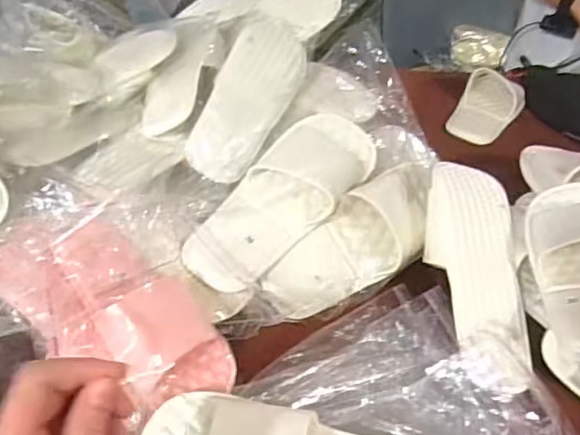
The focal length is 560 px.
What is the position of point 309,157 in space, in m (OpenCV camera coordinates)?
(0.023, -0.073, 0.681)

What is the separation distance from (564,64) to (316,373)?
3.169ft

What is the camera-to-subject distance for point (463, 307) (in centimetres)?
58.7

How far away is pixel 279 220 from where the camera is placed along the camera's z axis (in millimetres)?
634

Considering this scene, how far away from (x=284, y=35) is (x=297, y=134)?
0.473 feet

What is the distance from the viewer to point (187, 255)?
602 mm

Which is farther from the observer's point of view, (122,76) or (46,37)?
(46,37)

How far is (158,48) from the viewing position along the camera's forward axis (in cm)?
74.8

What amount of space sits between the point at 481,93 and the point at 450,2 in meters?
0.821

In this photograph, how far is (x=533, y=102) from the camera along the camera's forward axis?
1.087m

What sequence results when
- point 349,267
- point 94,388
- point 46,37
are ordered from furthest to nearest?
point 46,37 → point 349,267 → point 94,388

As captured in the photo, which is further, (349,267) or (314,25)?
(314,25)

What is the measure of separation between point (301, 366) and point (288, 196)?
0.199 m

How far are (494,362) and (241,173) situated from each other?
341 mm

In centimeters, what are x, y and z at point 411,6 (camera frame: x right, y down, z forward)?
(37.3, -64.9, 171.0)

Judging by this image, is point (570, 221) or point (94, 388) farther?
point (570, 221)

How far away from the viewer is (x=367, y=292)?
0.640 m

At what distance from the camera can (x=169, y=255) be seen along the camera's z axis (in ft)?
1.990

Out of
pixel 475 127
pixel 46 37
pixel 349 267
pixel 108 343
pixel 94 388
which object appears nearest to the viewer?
pixel 94 388

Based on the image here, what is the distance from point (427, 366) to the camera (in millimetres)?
556

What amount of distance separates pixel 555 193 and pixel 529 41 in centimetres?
65.4

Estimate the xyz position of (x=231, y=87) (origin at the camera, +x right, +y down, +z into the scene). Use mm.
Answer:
(-72, -161, 688)

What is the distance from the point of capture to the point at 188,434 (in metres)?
0.459
